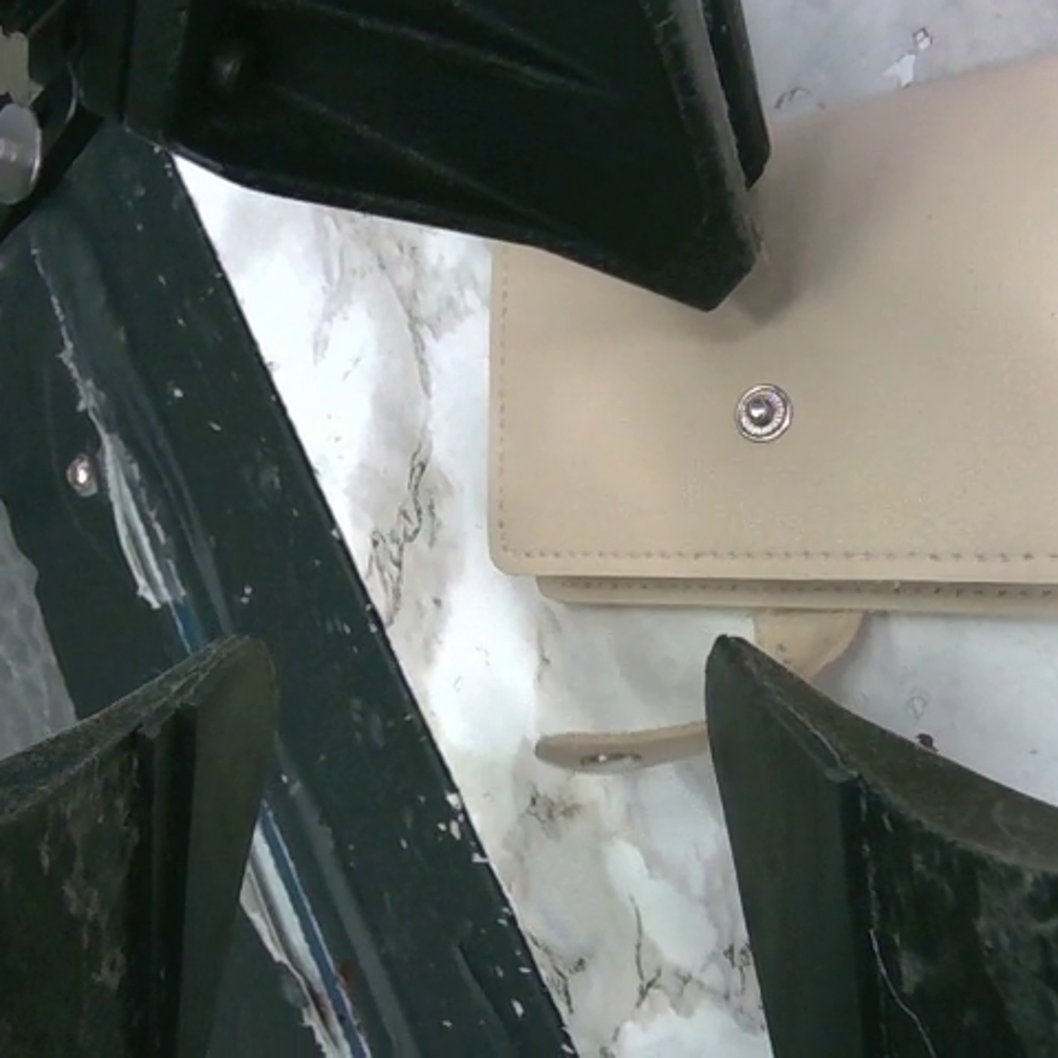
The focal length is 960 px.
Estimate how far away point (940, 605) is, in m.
0.149
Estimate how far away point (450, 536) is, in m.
0.209
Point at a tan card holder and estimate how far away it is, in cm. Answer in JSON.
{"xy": [944, 309], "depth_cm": 13.2}
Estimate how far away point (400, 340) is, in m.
0.215
